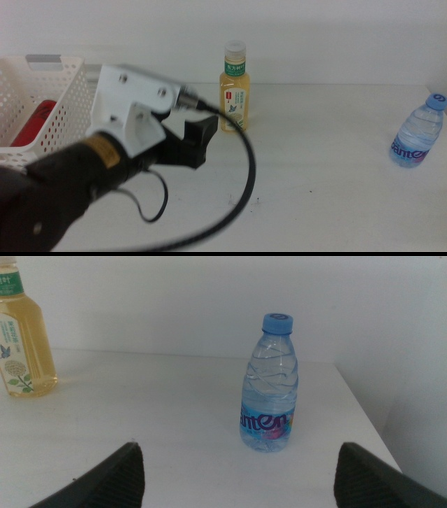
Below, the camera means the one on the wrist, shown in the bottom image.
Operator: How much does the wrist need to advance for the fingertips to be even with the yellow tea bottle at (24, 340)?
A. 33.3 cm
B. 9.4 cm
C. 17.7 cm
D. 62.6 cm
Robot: A
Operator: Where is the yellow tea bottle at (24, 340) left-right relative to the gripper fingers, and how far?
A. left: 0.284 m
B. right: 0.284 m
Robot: A
